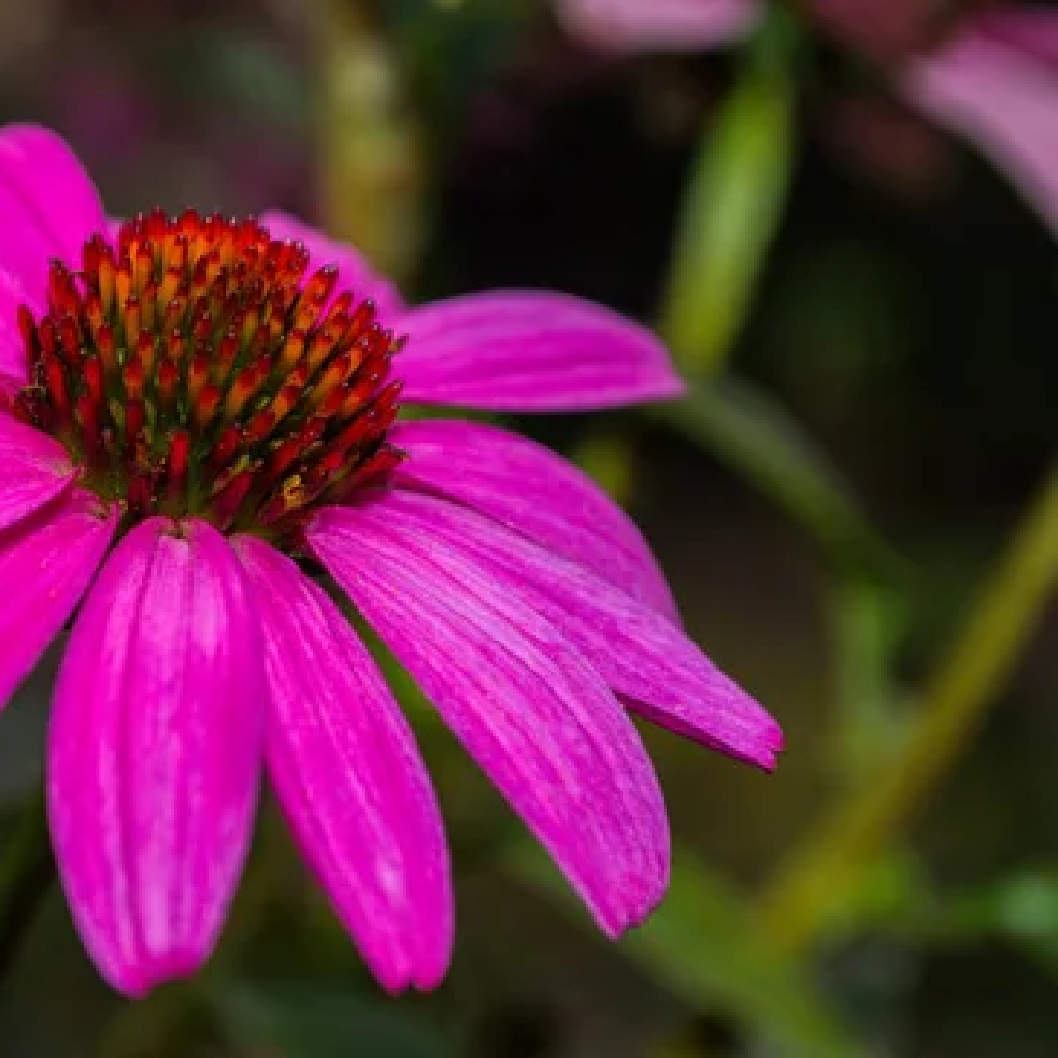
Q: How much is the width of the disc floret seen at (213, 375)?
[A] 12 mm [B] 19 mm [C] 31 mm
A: [C] 31 mm
